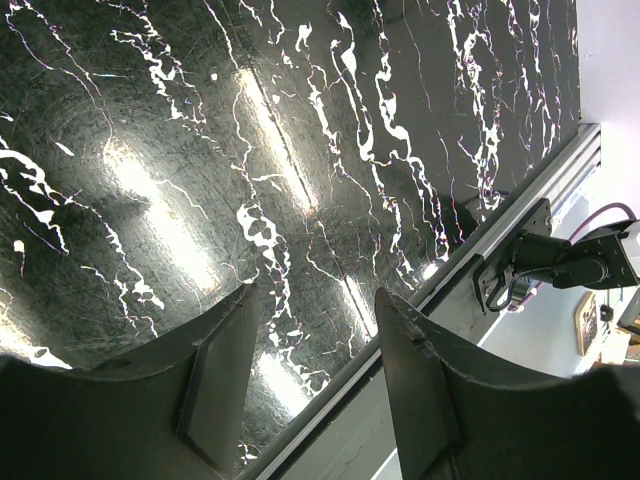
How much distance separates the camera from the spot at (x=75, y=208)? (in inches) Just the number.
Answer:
9
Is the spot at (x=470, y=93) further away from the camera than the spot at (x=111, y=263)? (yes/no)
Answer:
yes
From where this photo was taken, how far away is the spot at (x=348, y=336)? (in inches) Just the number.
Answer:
15
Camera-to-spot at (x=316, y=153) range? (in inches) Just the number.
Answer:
13
